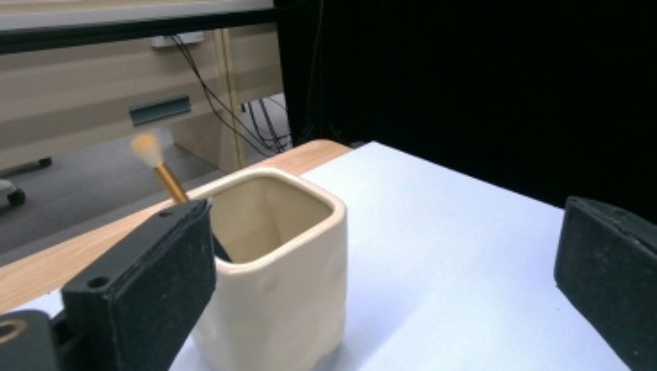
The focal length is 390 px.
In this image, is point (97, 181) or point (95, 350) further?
point (97, 181)

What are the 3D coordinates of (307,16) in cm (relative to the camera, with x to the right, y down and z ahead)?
(-6.2, -52.4, 121.4)

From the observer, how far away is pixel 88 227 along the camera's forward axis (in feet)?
4.624

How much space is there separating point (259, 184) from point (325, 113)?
1.193 m

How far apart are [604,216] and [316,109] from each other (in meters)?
1.333

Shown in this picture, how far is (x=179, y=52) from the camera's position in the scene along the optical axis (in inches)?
51.98

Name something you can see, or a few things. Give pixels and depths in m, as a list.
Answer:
- brush (158, 161): 0.202 m
- cup (274, 280): 0.177 m

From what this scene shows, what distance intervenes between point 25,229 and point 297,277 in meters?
1.605

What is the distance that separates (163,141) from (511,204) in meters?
1.930

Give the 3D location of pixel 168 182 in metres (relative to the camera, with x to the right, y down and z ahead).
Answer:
(-0.082, -0.001, 0.204)

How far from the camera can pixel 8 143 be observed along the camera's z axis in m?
1.119

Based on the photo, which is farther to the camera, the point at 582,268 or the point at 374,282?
the point at 374,282

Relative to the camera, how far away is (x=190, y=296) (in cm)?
8.4

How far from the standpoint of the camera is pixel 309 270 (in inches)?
7.63

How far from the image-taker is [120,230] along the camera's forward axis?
40.6 cm

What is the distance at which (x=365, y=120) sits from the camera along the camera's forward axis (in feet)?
5.074

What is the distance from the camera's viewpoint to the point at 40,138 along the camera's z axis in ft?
3.826

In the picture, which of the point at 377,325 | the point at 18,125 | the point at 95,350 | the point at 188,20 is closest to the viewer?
the point at 95,350
